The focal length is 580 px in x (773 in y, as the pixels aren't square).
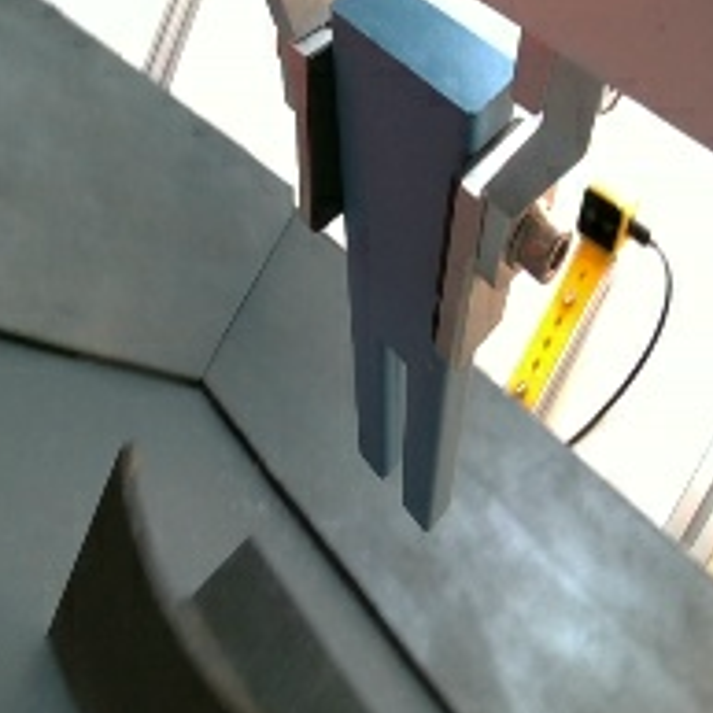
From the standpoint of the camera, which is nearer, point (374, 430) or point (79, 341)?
point (374, 430)

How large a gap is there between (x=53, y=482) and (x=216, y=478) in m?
0.134

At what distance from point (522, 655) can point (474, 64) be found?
35.2cm

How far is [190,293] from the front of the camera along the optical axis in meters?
0.538

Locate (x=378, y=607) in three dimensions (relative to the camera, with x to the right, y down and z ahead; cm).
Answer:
(1.6, 13.5, 41.1)

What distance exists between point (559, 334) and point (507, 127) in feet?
1.585

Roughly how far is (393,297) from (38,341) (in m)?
0.351

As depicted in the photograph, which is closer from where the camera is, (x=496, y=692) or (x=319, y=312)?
(x=496, y=692)

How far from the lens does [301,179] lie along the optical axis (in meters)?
0.149

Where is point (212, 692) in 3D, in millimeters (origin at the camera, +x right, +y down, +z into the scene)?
(-48, 85, 191)

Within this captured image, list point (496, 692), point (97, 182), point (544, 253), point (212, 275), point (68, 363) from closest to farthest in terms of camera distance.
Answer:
1. point (544, 253)
2. point (496, 692)
3. point (68, 363)
4. point (97, 182)
5. point (212, 275)

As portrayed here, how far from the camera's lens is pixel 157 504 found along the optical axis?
0.364 meters

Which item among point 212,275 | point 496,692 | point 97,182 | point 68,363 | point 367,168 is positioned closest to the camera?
point 367,168

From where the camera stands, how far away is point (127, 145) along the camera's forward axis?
49.8 centimetres

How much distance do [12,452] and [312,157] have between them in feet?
0.866

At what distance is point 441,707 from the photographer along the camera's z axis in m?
0.383

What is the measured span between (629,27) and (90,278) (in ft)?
1.491

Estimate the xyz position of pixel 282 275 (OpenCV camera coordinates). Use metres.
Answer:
(-0.078, -0.064, 0.618)

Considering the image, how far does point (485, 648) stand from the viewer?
394 millimetres

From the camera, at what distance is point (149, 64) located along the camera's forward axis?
1.010m

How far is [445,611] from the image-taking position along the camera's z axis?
409 mm

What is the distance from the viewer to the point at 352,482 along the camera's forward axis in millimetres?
471

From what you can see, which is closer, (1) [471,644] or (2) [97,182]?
(1) [471,644]
